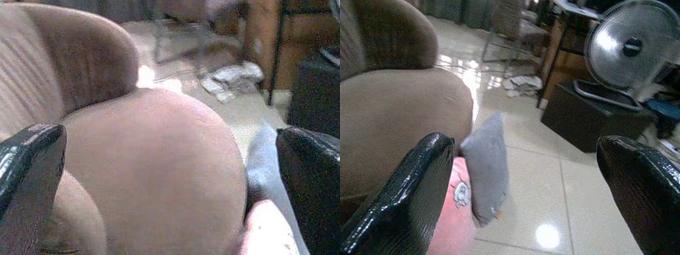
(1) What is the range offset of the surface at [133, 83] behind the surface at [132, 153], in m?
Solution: 0.297
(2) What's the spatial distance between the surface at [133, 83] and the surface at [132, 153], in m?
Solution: 0.356
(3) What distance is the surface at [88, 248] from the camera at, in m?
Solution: 0.438
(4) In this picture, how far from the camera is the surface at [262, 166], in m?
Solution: 0.755
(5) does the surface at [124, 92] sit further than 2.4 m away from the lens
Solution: No.
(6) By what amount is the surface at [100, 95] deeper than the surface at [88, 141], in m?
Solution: 0.193
